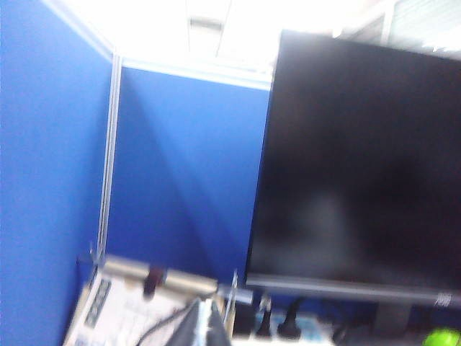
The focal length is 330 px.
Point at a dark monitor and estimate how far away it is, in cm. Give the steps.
Position in the image: (359, 166)
Opposite edges: (351, 297), (385, 47)
Size in pixels = sqrt((385 - 351)**2 + (297 - 47)**2) = 252 px
True size ~ 36.2 cm
Distance = focal length * true size / size in pixels = 330 * 36.2 / 252 = 47.4 cm
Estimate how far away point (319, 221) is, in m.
0.473
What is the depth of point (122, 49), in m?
0.545
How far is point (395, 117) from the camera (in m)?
0.465
